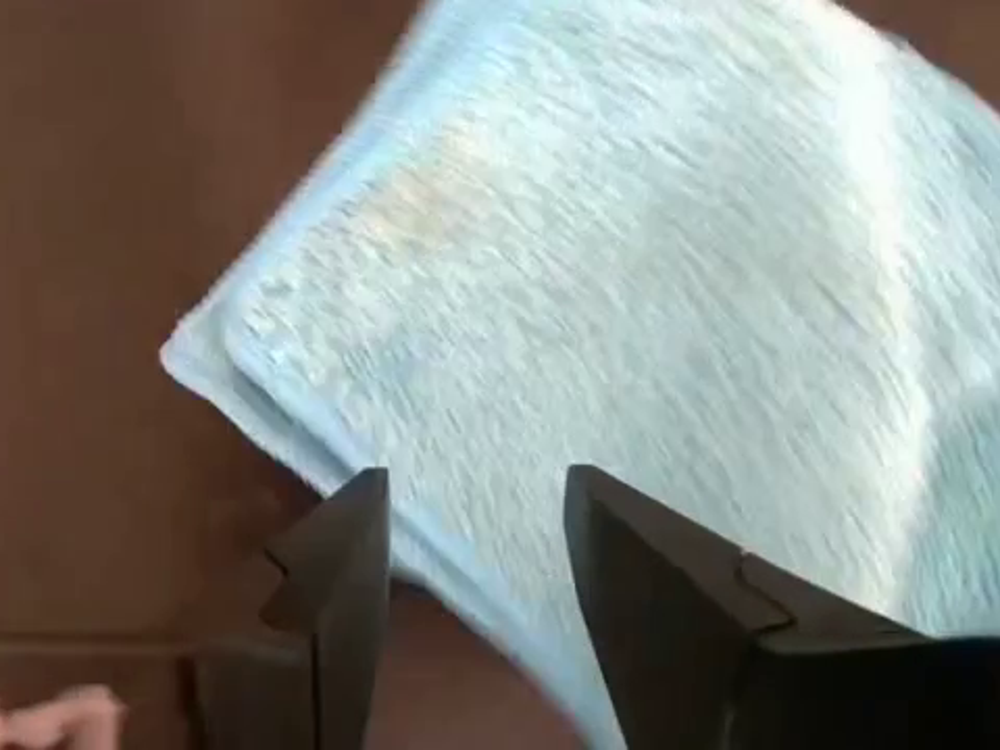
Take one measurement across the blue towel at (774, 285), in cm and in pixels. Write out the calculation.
True span ≈ 16.2 cm
Opposite edges: (496, 643), (941, 73)
Apparent span = √((941 - 496)² + (643 - 73)²) = 723 px
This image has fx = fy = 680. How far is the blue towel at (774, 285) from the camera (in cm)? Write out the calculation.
Depth = focal length · true span / apparent span = 680 · 16.2 / 723 = 15.2 cm
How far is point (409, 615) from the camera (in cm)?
15.2
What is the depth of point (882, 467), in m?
0.144
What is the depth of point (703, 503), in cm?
14.4
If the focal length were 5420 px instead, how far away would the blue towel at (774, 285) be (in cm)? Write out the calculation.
Depth = focal length · true span / apparent span = 5420 · 16.2 / 723 = 121.4 cm
